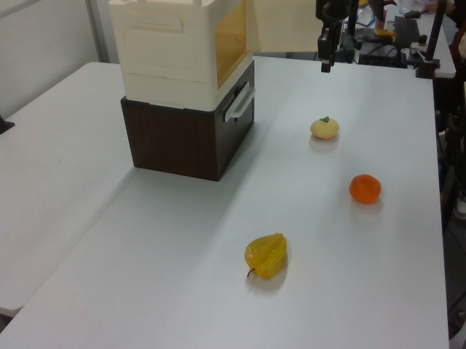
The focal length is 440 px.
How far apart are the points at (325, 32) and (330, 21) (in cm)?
2.5
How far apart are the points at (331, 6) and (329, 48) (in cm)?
9.0
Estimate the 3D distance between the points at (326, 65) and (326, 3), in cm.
14.4
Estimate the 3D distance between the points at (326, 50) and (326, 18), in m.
0.07
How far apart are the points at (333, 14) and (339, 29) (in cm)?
6.7
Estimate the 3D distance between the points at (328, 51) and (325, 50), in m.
0.007
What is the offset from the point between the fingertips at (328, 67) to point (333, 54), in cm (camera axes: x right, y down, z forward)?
1.2, -3.1, -0.3
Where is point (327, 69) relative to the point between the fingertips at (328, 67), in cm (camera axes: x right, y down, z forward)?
-0.9, 1.3, -3.2
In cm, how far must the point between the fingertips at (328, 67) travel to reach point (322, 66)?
3.7
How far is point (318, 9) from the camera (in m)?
1.00
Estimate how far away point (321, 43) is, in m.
1.00
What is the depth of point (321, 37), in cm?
99.5
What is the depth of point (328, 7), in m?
0.97
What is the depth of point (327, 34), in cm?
99.8
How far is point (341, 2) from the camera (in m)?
0.97
